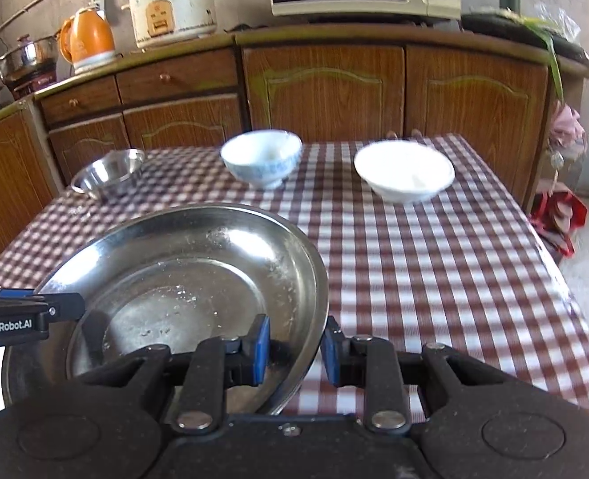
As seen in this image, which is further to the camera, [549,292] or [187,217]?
[549,292]

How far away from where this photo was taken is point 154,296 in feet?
0.63

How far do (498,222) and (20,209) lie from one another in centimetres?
145.1

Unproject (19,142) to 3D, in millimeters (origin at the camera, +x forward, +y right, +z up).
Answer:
(841, -983, 353)

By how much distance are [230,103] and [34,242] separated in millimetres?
568

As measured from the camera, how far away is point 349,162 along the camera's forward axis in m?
0.60

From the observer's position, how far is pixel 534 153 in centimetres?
68.0

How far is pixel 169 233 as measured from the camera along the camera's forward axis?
21.4 centimetres

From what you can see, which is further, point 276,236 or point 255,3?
point 255,3

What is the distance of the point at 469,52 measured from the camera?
0.58 metres

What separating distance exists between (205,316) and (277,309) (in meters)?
0.04

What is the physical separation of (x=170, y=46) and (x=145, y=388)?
2.890ft

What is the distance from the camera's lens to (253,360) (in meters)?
0.10

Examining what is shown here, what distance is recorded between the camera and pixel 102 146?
0.91 m

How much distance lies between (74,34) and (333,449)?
1308 mm

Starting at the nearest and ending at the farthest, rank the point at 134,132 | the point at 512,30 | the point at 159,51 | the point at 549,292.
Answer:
1. the point at 549,292
2. the point at 512,30
3. the point at 159,51
4. the point at 134,132

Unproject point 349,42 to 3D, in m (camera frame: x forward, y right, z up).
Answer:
(0.638, 0.123, 0.437)

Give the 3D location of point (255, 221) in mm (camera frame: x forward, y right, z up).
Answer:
(198, -24, 11)

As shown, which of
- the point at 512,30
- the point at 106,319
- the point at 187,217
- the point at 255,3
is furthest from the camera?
the point at 255,3

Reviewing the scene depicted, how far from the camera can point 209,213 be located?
0.688 feet

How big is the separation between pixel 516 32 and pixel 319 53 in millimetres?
494

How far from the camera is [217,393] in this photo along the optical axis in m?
0.06

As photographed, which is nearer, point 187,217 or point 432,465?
point 432,465
